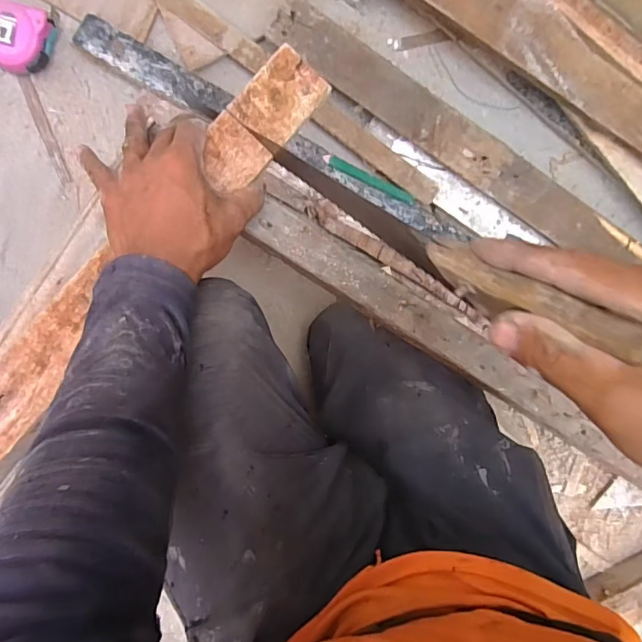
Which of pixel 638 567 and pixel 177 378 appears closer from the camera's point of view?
pixel 177 378

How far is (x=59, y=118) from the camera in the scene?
64.0cm

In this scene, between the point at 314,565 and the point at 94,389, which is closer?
the point at 94,389

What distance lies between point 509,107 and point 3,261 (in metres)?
0.732

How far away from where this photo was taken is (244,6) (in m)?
0.647

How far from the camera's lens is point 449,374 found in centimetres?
53.8

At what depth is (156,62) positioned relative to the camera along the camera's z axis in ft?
2.059

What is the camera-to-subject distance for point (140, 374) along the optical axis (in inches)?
11.90

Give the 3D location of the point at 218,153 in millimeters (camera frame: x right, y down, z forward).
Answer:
(-85, -137, 414)

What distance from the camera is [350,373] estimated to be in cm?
56.1

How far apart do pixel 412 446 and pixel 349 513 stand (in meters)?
0.096

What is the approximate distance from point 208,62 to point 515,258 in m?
0.548

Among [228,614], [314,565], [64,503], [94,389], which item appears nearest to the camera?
[64,503]

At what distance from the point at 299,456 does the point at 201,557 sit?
0.359 feet

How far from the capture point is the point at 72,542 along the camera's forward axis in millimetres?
234

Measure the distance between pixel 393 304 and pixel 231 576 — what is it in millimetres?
274

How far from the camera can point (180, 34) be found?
64.4cm

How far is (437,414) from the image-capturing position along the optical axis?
1.682 feet

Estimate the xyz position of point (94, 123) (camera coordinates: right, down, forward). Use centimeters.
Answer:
(-29.7, -25.8, 65.0)

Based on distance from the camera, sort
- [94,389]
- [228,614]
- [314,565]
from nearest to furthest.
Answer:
[94,389], [228,614], [314,565]

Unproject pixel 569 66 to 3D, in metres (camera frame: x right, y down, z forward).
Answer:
(0.305, -0.313, 0.653)

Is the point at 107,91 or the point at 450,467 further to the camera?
the point at 107,91

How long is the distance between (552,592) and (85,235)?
0.479 metres
